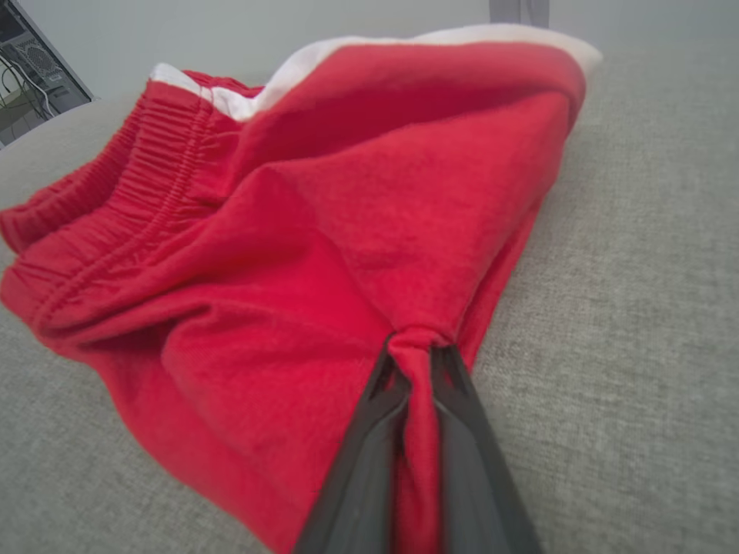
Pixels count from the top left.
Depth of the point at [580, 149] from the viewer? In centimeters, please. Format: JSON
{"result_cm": 14.0}
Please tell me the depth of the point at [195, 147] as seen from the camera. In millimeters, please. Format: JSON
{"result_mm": 129}
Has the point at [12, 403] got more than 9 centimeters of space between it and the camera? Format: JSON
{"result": true}
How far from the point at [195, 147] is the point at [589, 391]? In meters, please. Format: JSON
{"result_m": 0.135}
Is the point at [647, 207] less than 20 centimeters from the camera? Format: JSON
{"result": true}
